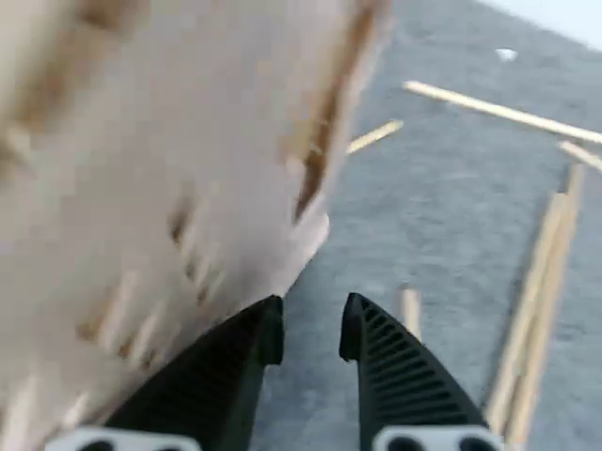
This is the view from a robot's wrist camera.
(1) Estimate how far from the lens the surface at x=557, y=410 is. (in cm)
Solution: 17.6 centimetres
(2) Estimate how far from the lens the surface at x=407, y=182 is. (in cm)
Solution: 23.0 centimetres
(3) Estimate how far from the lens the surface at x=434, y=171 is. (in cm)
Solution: 23.6 centimetres
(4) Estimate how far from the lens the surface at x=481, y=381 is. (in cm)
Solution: 17.9 centimetres
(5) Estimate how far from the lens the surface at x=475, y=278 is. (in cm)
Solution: 20.4 centimetres
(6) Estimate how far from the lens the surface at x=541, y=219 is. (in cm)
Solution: 22.5 centimetres
